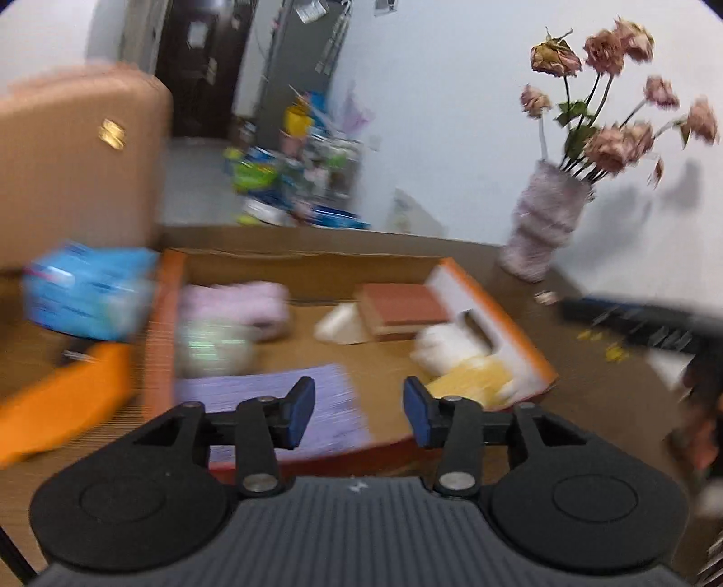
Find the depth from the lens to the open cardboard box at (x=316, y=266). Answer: About 36.8 centimeters.
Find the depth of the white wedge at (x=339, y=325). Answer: About 34.1 centimeters.
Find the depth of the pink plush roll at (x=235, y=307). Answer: About 29.9 centimeters.
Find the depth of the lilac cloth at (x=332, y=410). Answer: About 24.9 centimeters.
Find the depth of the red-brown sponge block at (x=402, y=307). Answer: About 38.3 centimeters.
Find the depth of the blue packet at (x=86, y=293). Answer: About 24.2 centimeters.
